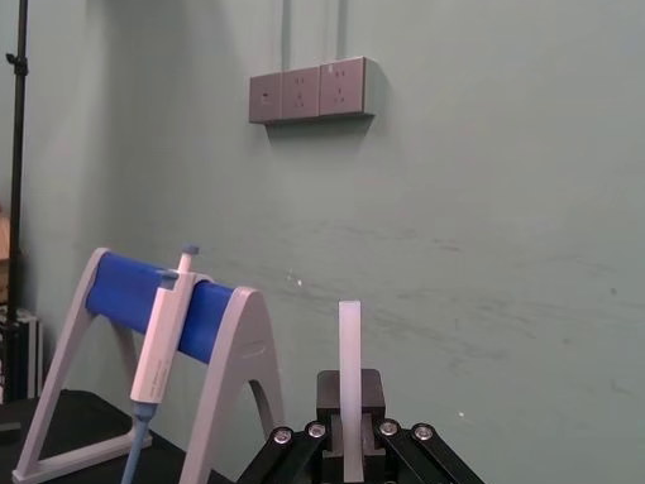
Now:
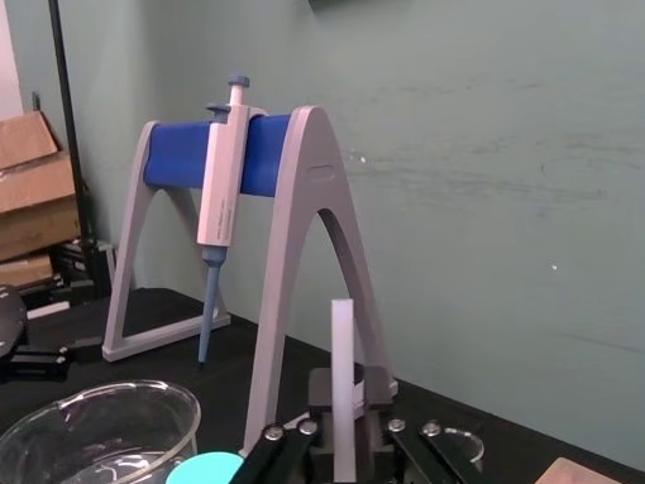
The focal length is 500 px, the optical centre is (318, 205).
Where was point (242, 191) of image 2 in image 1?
[179, 349]
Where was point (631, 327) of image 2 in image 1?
[523, 482]
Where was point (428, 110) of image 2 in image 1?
[362, 251]
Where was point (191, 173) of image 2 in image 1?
[133, 314]
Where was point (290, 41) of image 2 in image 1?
[245, 160]
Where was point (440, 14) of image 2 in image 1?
[380, 170]
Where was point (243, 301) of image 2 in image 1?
[167, 398]
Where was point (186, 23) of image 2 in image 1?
[148, 120]
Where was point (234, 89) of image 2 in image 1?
[184, 256]
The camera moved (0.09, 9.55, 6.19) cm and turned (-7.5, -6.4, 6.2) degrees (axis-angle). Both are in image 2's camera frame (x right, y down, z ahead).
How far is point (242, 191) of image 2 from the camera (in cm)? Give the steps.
Match in image 1: (179, 349)
Lens distortion: small
Corrected for the turn = (179, 349) rotated by (7.5, 6.4, -6.2) degrees = (253, 288)
Shift in y = 288 − 191 = 97 px
Pixels from centre = 288 − 205 = 83 px
Depth = (focal length × move down − pixels from centre × move ahead) / shift = (500 × 9.55 − 83 × 6.19) / 97 = (4775 − 513.77) / 97 = 4261.23 / 97 = 43.9 cm
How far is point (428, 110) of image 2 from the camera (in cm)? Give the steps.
Match in image 1: (362, 251)
Lens distortion: small
Corrected for the turn = (362, 251) rotated by (7.5, 6.4, -6.2) degrees = (420, 178)
Shift in y = 178 − 110 = 68 px
Pixels from centre = 178 − 205 = -27 px
Depth = (focal length × move down − pixels from centre × move ahead) / shift = (500 × 9.55 − (-27) × 6.19) / 68 = (4775 − (-167.13)) / 68 = 4942.13 / 68 = 72.7 cm
